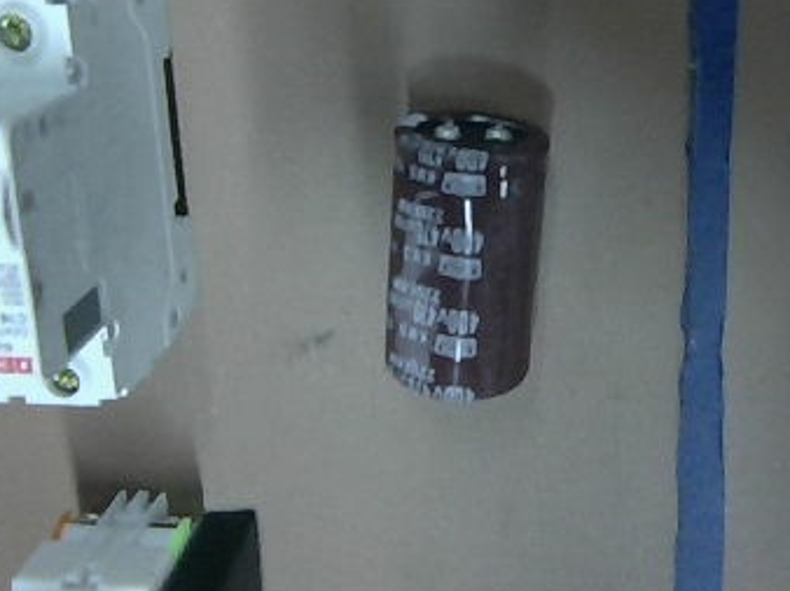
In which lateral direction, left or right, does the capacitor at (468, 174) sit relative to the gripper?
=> Left.
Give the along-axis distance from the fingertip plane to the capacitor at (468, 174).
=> About 4.0 cm.
